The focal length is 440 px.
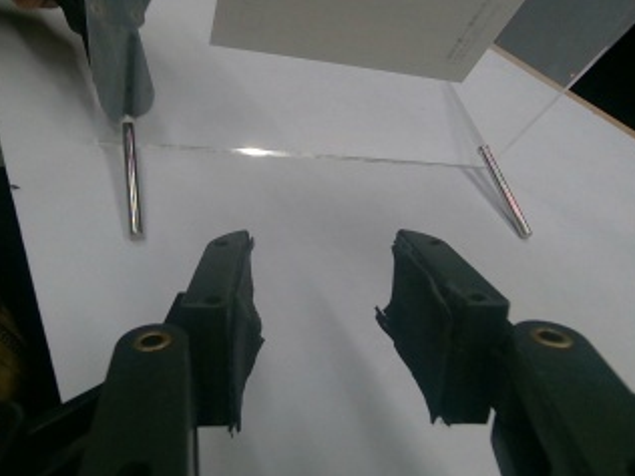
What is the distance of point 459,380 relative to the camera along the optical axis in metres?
0.077

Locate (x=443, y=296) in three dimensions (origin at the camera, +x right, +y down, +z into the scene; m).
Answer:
(0.022, 0.010, 0.080)

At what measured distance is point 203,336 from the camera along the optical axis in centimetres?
7.2

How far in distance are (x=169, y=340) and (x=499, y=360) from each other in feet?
0.172

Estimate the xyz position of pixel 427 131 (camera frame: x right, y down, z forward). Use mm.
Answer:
(74, -72, 303)

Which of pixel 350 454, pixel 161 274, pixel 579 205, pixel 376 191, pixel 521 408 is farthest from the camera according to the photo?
pixel 579 205

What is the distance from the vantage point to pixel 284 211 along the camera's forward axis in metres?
0.210

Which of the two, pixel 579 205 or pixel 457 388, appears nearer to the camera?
pixel 457 388

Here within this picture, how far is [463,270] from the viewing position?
0.280 ft

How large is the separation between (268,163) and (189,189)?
1.94 inches

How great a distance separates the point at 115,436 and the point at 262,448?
92mm

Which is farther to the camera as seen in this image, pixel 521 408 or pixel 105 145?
pixel 105 145

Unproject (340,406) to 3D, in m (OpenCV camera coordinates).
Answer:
(0.008, 0.058, 0.150)

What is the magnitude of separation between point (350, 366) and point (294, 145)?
0.135m

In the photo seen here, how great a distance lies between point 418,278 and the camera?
0.089 m

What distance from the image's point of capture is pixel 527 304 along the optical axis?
218 mm

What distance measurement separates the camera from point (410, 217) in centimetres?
23.8

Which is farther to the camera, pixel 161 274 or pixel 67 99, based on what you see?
pixel 67 99

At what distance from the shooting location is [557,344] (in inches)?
2.65

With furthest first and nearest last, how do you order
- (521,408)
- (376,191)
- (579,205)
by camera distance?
(579,205) → (376,191) → (521,408)

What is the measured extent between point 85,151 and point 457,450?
0.199 m

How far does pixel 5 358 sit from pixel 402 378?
15.9 centimetres

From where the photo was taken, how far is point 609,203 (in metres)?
0.321
